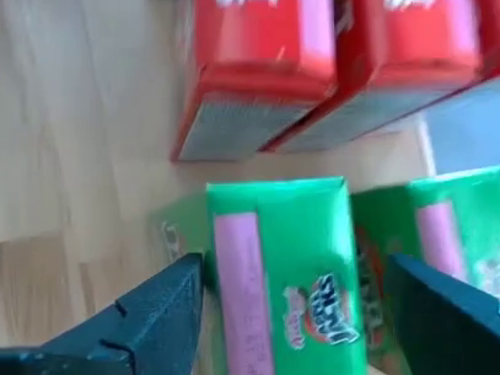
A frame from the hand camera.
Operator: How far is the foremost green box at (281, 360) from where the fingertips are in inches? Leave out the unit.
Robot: 1.0
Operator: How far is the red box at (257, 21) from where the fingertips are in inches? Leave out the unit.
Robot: 2.7
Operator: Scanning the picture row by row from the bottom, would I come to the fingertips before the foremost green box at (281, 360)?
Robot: no
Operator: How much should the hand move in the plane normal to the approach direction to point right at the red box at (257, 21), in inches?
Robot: left by 0.5, up by 2.5
